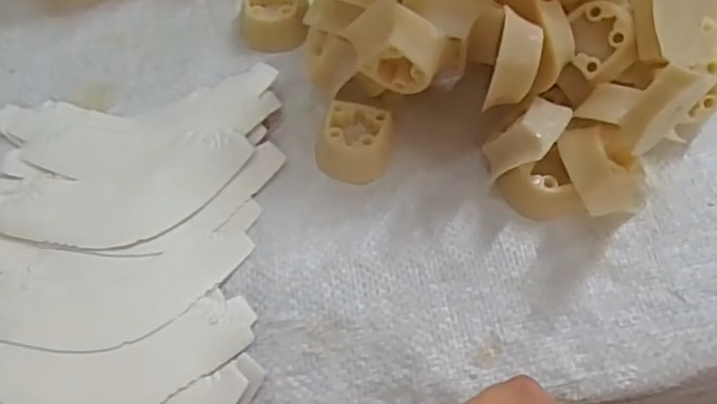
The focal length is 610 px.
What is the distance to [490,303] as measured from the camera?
0.271 meters

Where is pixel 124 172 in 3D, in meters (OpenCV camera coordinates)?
(-0.114, -0.015, 0.297)

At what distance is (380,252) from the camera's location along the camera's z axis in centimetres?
28.3

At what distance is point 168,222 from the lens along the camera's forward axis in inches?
11.19

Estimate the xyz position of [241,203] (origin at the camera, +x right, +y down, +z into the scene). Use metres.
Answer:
(-0.056, 0.001, 0.292)

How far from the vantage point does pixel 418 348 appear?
0.261m

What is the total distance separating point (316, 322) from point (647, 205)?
16.7cm

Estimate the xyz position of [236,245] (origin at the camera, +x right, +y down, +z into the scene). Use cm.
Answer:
(-5.6, 2.0, 28.3)

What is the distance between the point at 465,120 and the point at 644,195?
0.309 ft

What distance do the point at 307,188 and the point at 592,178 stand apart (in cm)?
13.2

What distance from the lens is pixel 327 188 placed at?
0.300 m

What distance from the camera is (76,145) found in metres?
0.307

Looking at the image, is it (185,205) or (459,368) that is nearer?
(459,368)

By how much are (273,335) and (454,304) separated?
0.081 m

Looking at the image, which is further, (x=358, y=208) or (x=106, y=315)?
(x=358, y=208)

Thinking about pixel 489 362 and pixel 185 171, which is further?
pixel 185 171

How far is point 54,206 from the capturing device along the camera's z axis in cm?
28.9

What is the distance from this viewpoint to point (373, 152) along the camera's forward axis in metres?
0.296

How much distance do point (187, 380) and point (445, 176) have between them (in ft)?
0.494

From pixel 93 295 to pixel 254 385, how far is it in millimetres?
83

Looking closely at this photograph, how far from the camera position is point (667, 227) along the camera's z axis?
28.6 cm
